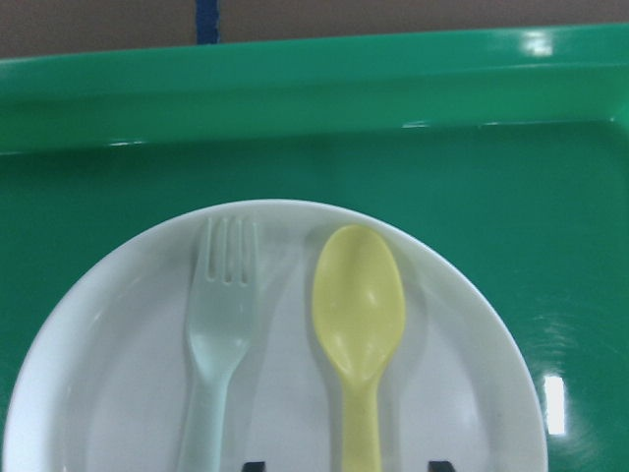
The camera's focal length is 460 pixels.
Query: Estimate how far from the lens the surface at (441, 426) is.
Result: 171 mm
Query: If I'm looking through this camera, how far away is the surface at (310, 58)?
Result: 147 mm
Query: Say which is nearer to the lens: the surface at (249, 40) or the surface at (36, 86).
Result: the surface at (36, 86)
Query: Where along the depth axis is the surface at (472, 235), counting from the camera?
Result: 180 mm
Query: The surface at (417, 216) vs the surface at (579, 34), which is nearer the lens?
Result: the surface at (579, 34)
